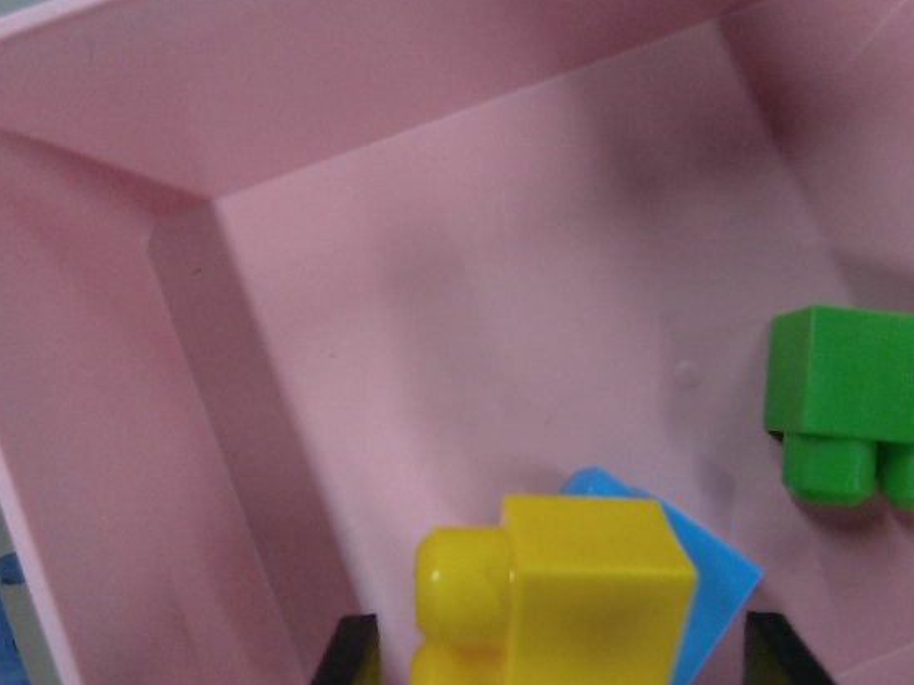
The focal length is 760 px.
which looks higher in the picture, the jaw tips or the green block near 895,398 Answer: the green block near 895,398
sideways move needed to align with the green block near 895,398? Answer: 10.1 cm to the right
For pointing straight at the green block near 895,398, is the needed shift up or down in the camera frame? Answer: up
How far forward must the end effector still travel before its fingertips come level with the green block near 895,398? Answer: 7.1 cm
